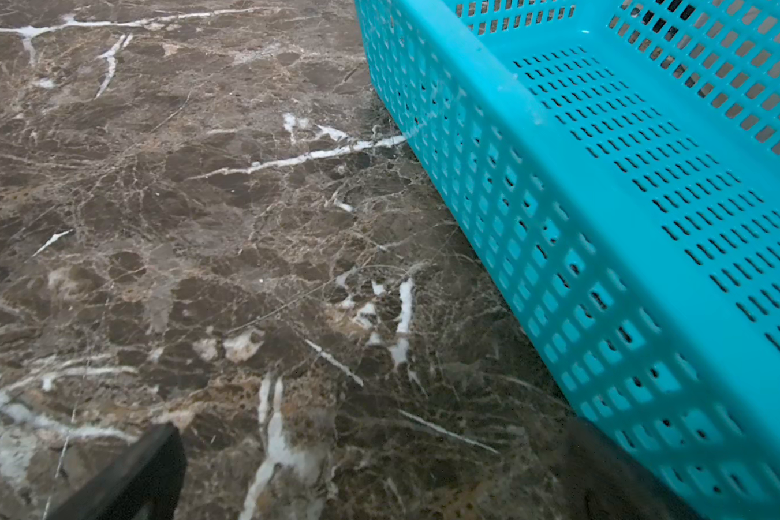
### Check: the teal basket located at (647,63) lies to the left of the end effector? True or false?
false

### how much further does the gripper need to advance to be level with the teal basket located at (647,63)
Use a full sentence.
The gripper's remaining advance to be level with the teal basket located at (647,63) is 9.3 inches.

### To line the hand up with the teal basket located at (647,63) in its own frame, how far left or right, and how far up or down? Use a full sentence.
The in-plane displacement from the gripper axis to the teal basket located at (647,63) amounts to 8.0 inches to the right and 2.2 inches up.

